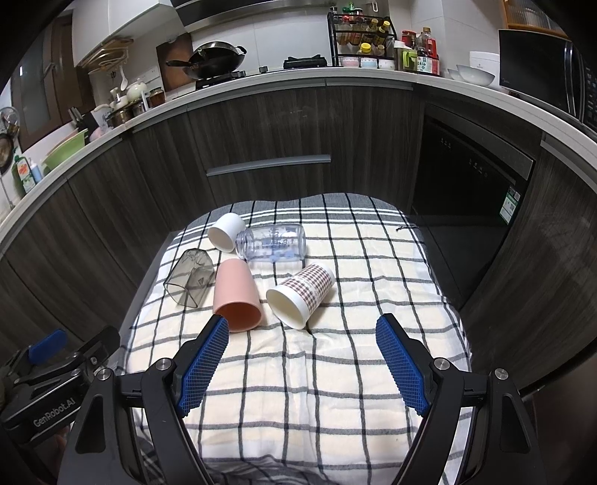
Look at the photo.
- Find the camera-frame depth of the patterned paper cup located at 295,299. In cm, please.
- 29.9 cm
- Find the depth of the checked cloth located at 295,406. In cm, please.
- 25.1 cm
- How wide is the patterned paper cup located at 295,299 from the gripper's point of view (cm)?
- 6.0 cm
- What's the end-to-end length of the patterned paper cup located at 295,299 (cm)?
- 10.4 cm
